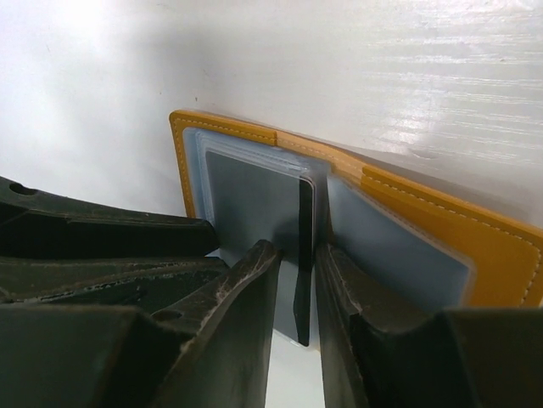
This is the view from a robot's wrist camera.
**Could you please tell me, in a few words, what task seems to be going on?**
Handling an open wallet or card holder

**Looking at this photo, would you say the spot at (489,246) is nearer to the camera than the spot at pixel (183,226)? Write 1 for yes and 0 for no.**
1

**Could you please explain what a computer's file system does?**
A file system organizes how data is stored, named and retrieved on a storage device.

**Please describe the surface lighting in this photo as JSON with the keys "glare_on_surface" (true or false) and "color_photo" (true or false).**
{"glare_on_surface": true, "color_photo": true}

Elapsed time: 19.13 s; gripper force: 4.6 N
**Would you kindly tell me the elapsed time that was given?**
The elapsed time given is 19.13 s.

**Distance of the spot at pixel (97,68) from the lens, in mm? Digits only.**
223

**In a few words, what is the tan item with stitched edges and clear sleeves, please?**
An open wallet or card holder

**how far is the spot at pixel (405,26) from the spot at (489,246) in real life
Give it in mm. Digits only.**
67

